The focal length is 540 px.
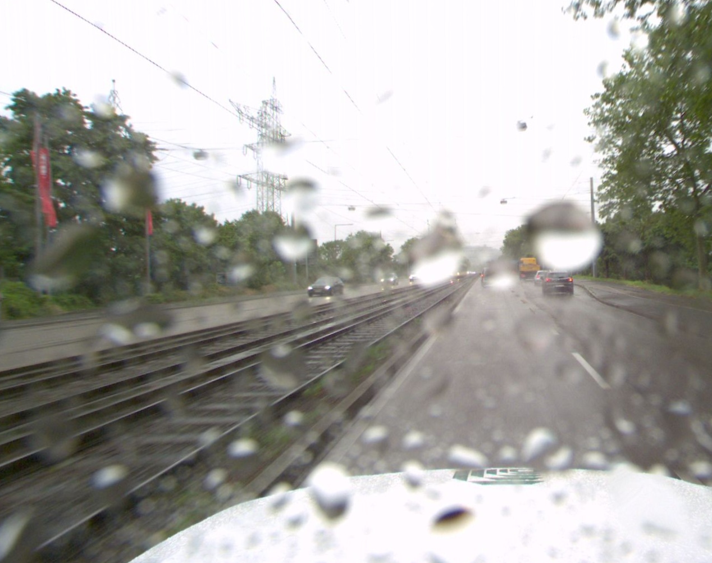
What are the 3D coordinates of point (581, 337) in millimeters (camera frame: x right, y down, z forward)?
(5290, 1331, 11951)

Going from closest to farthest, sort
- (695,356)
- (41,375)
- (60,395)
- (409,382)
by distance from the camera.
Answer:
(409,382), (695,356), (60,395), (41,375)

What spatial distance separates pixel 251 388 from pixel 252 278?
4507 centimetres

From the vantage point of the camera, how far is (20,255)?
3673 centimetres

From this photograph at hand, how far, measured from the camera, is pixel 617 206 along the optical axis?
841 inches

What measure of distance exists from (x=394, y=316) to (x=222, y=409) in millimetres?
14992

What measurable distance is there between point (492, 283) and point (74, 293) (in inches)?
1186

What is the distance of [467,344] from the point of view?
11801 millimetres

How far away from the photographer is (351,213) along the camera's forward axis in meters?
54.5

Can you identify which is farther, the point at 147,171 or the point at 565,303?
the point at 147,171

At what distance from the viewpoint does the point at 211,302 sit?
148 feet

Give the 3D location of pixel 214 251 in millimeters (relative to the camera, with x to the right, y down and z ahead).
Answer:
(-11688, -2683, 52706)

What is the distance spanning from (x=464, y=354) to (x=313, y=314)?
15.3 metres

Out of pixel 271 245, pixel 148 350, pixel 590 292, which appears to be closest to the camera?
pixel 148 350

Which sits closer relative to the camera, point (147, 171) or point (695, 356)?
point (695, 356)

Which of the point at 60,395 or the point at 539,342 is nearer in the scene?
the point at 60,395

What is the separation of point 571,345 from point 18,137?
130 ft

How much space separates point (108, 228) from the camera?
4251 centimetres

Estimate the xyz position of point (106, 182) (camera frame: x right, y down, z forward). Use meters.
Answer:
(-15.55, -6.50, 40.76)

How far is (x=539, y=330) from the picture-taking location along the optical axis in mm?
13669

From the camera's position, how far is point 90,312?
4013cm

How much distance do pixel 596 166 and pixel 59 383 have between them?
70.7ft

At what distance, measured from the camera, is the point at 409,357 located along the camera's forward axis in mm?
9916
